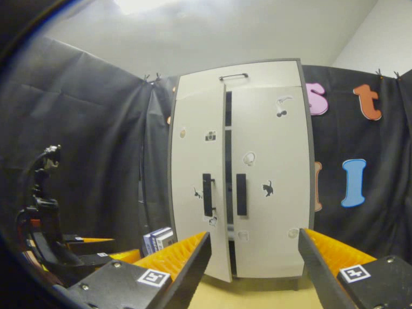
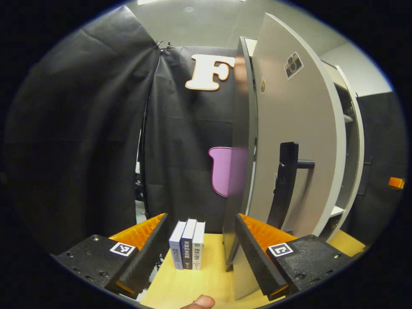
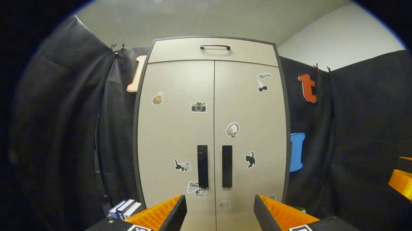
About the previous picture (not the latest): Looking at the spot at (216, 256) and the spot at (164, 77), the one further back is the spot at (164, 77).
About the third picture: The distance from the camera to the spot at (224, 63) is 483 mm.
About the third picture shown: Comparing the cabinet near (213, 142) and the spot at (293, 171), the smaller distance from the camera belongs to the cabinet near (213, 142).
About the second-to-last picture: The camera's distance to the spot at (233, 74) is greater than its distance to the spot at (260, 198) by 341 mm.
